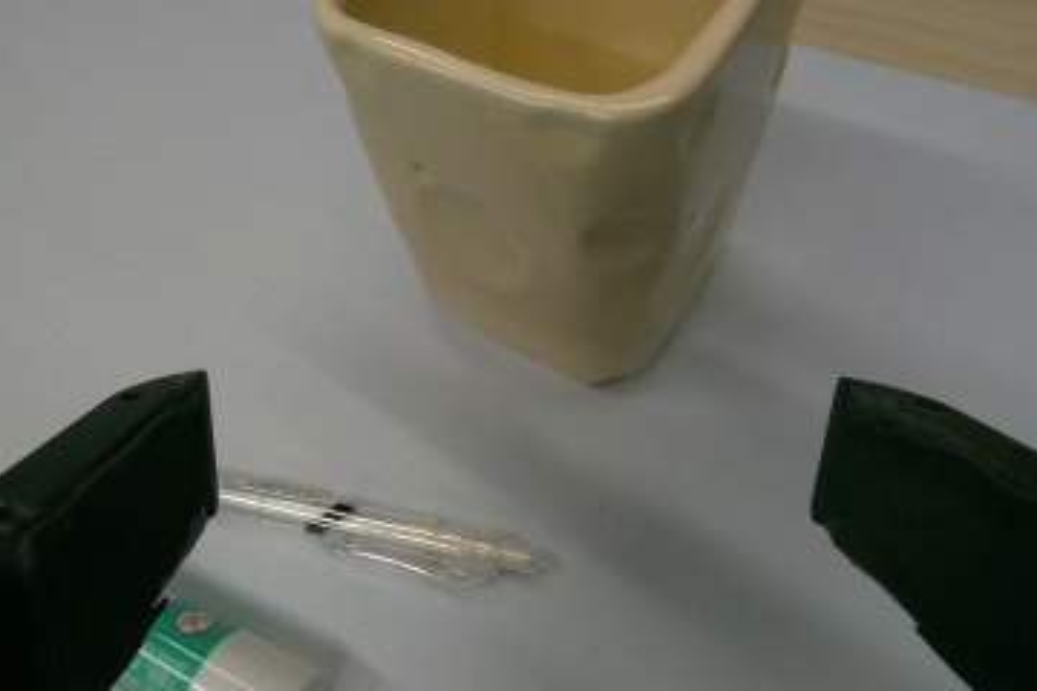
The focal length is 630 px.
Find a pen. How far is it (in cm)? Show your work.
Pixel: (447, 554)
Opposite edges: (372, 558), (384, 511)
Size in pixels = sqrt((384 - 372)^2 + (558 - 511)^2) = 49 px
True size: about 1.3 cm
Distance = focal length * true size / size in pixels = 630 * 1.3 / 49 = 16.7 cm
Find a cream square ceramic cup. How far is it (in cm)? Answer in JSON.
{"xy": [563, 116], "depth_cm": 10.5}
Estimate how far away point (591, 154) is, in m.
0.11
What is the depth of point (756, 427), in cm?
17.0
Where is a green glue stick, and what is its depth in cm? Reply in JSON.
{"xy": [200, 655], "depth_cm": 15.4}
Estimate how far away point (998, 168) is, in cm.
18.9
